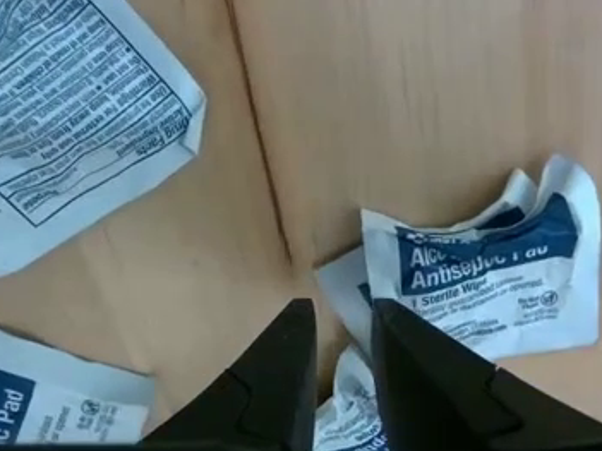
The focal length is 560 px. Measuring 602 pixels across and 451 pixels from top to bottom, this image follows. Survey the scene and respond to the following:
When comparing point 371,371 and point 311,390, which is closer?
point 311,390

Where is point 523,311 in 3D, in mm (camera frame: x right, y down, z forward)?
(49, 19, 122)

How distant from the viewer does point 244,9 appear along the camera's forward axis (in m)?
0.094

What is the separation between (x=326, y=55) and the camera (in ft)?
0.322

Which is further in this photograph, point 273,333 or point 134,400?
point 134,400

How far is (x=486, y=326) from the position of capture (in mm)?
121

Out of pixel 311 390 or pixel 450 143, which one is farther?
pixel 450 143

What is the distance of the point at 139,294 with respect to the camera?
0.113 meters

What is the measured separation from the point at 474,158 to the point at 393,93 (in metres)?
0.022

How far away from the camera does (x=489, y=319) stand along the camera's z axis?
0.396ft

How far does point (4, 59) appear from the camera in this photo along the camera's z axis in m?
0.087

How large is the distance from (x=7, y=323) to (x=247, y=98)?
6.7cm

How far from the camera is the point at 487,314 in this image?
0.120 metres

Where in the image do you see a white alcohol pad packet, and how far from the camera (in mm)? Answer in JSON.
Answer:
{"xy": [349, 415], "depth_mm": 126}

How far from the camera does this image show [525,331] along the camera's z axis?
124 mm

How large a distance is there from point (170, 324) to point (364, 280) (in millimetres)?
42

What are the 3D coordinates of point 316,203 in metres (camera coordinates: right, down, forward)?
(0.003, -0.004, 0.110)
